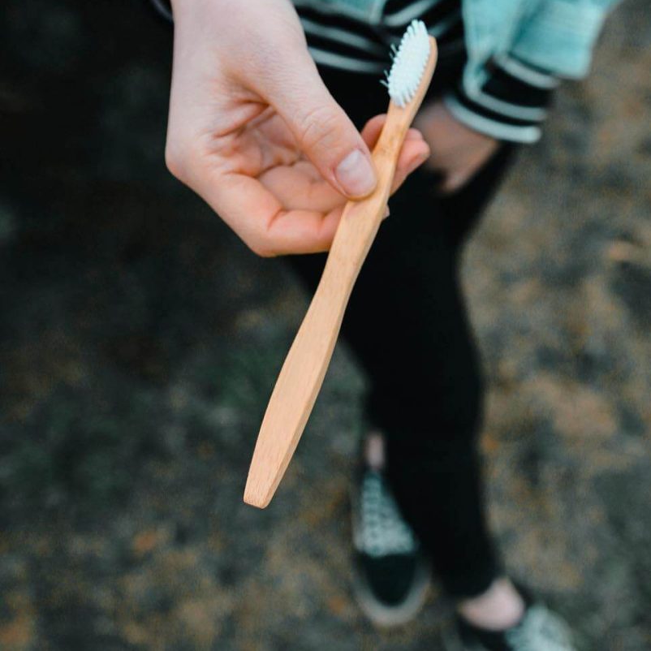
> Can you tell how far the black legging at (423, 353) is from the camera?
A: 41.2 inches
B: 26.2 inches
A
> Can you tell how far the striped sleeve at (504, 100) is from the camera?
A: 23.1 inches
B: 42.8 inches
B
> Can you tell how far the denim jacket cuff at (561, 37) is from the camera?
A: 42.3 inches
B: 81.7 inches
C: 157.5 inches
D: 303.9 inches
A
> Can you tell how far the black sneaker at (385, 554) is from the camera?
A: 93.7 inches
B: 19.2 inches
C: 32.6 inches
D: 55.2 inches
D
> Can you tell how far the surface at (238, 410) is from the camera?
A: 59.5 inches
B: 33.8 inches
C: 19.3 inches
A
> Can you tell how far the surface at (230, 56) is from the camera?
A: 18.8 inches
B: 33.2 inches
B
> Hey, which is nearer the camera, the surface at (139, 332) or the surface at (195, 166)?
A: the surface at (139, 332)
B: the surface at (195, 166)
B
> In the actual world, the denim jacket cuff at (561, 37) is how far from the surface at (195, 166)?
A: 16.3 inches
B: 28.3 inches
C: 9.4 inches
A
